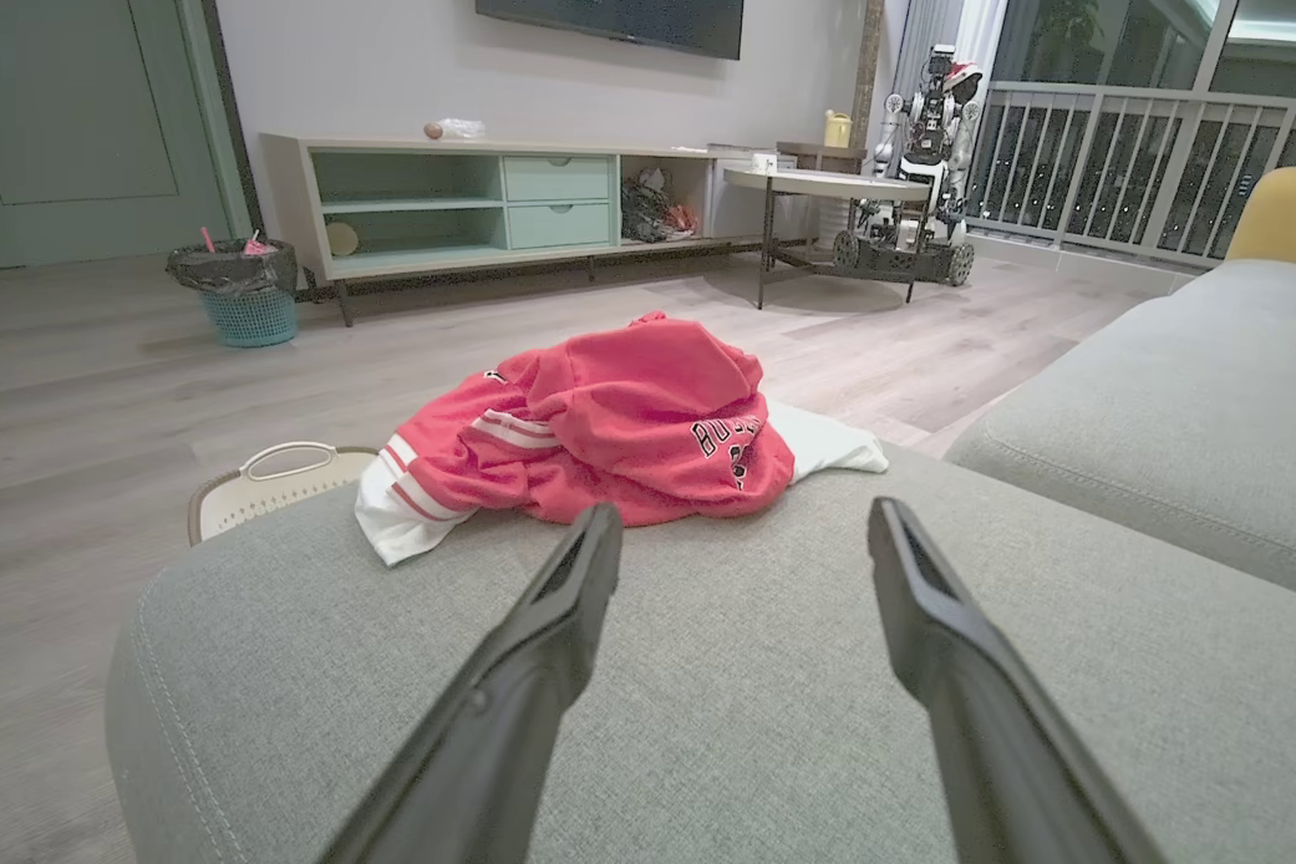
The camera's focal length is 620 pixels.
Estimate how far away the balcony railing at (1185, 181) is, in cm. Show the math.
Real size ≈ 84.9 cm
Edge pixels: (1180, 262), (1192, 93)
Size in the image = sqrt((1192 - 1180)^2 + (262 - 93)^2) = 169 px
Depth = focal length * real size / size in the image = 620 * 84.9 / 169 = 311.5 cm
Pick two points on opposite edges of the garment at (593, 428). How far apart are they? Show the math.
Real size ≈ 25.8 cm
Edge pixels: (376, 459), (766, 404)
Size in the image = sqrt((766 - 376)^2 + (459 - 404)^2) = 394 px
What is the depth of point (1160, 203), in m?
3.276
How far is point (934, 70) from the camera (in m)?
2.639
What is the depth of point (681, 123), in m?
2.739
